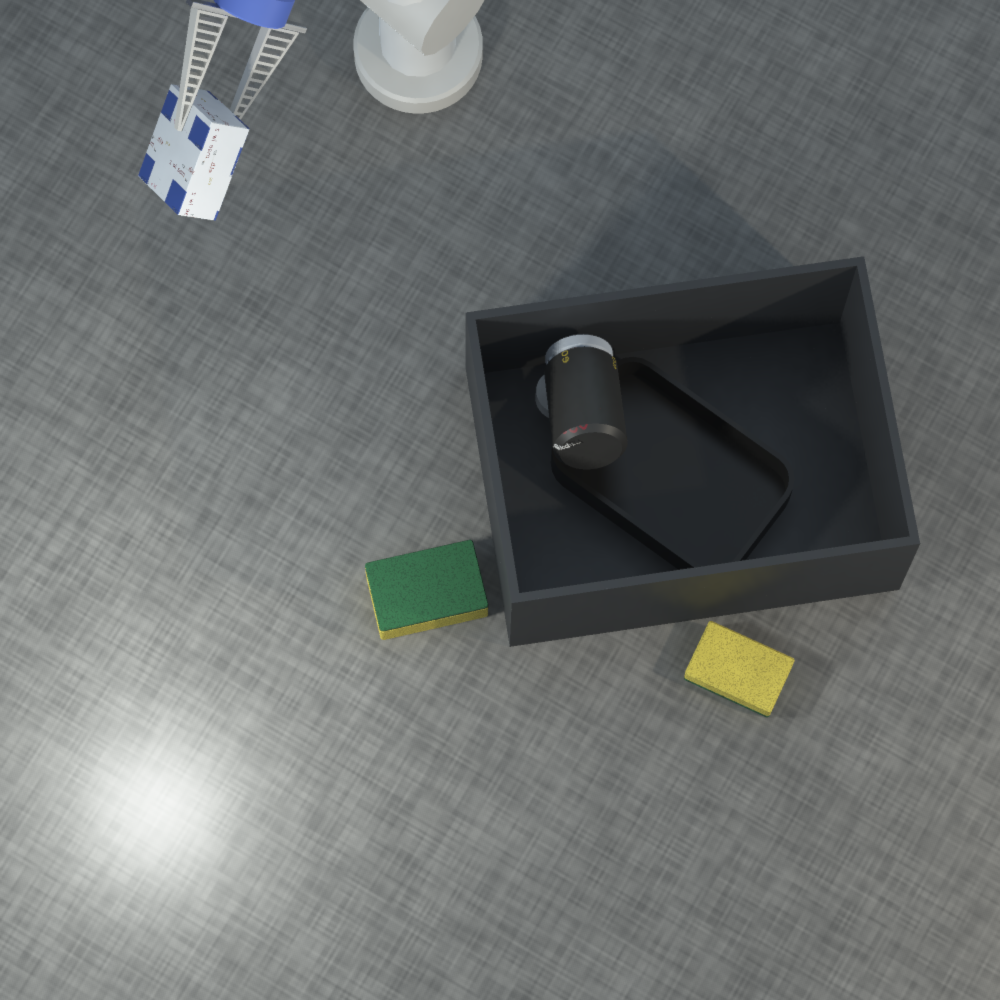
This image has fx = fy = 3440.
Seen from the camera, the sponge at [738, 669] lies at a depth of 11 feet.
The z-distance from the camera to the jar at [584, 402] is 11 feet.
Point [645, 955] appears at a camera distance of 11 feet.
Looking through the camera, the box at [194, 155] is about 11 feet away.
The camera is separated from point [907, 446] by 12 feet.
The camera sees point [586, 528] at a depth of 11 feet.
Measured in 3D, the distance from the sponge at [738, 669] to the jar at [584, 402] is 1 foot.
